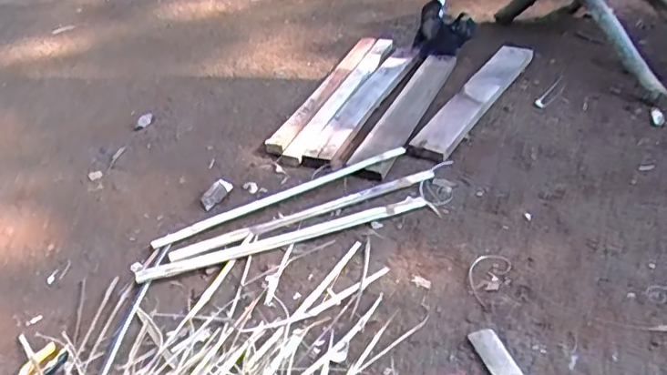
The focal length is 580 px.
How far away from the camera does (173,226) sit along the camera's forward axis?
1326mm

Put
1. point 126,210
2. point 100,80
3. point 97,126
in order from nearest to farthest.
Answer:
point 126,210 < point 97,126 < point 100,80

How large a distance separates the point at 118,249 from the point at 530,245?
2.869 ft

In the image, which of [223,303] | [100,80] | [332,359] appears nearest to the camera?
[332,359]

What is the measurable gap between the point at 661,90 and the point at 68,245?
149.9 centimetres

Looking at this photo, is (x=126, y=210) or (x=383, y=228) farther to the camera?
(x=126, y=210)

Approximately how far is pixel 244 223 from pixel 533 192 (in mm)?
642

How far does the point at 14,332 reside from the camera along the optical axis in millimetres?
1081

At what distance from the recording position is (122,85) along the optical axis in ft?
6.589

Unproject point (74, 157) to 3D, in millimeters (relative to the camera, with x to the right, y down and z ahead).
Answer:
(-714, -84, 1597)

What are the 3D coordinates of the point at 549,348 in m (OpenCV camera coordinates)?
(0.353, 0.263, 0.947)

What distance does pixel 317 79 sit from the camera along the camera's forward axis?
195.5cm

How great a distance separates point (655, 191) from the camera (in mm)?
1225

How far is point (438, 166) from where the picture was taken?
4.606ft

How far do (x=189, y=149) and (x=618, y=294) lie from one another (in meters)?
1.109

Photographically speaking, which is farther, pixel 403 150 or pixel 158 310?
pixel 403 150

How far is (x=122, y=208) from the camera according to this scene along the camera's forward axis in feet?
4.643

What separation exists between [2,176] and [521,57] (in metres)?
1.526

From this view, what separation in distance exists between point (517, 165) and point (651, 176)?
0.278 metres

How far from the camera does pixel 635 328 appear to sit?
0.971 meters

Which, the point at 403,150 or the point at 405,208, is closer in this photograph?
the point at 405,208

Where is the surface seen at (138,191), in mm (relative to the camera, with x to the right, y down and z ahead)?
(-493, 10, 1463)

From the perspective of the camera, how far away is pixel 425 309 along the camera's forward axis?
104.8cm
